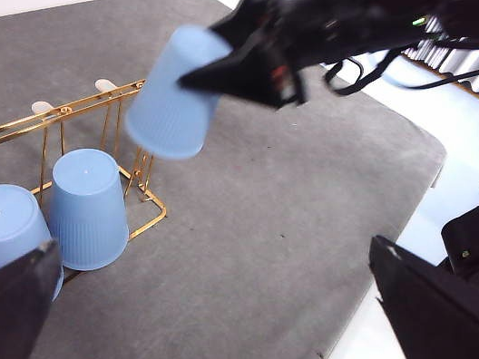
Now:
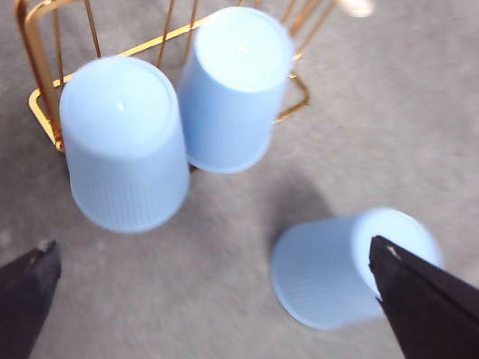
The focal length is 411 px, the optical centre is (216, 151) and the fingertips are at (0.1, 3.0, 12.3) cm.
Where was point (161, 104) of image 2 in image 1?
[27, 207]
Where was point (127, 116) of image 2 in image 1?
[3, 216]
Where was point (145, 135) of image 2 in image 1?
[16, 225]
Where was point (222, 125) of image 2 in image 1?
[80, 224]
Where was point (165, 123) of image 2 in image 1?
[30, 217]
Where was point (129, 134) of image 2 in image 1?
[4, 226]
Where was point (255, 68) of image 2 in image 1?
[94, 181]
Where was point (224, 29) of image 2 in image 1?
[72, 162]
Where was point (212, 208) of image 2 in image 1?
[90, 304]
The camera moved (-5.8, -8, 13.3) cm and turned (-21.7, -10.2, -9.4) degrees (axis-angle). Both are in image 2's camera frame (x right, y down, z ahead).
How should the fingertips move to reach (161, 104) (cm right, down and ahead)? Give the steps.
Match in image 1: (27, 207)
Lens distortion: small
Corrected for the turn = (27, 207) rotated by (21.7, 10.2, 9.4) degrees = (112, 25)
Shift in y = 25 - 104 = -79 px
Pixels from centre = 25 - 151 = -126 px
Depth = (focal length × move down - pixels from centre × move ahead) / shift = (411 × (-8) - (-126) × 13.3) / (-79) = (-3288 - (-1675.8)) / (-79) = -1612.2 / (-79) = 20.4 cm
Right of the camera = (x - centre x) × depth / focal length = (161 - 216) × 20.4 / 411 = -2.7 cm
Down from the camera = (y - centre y) × depth / focal length = (104 - 151) × 20.4 / 411 = -2.3 cm
From the fingertips = (right, down, depth) - fingertips = (-2.7, -2.3, 20.4) - (0.1, 3.0, 12.3) = (-2.8, -5.3, 8.1) cm
Between the fingers? no
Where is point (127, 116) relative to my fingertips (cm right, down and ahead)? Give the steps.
Match in image 1: (3, 216)
Lens distortion: small
Corrected for the turn = (3, 216) rotated by (21.7, 10.2, 9.4) degrees = (90, 31)
Shift in y = 31 - 116 = -85 px
Pixels from centre = 31 - 151 = -120 px
Depth = (focal length × move down - pixels from centre × move ahead) / shift = (411 × (-8) - (-120) × 13.3) / (-85) = (-3288 - (-1596)) / (-85) = -1692 / (-85) = 19.9 cm
Right of the camera = (x - centre x) × depth / focal length = (127 - 216) × 19.9 / 411 = -4.3 cm
Down from the camera = (y - centre y) × depth / focal length = (116 - 151) × 19.9 / 411 = -1.7 cm
From the fingertips = (right, down, depth) - fingertips = (-4.3, -1.7, 19.9) - (0.1, 3.0, 12.3) = (-4.4, -4.7, 7.6) cm
Between the fingers? no
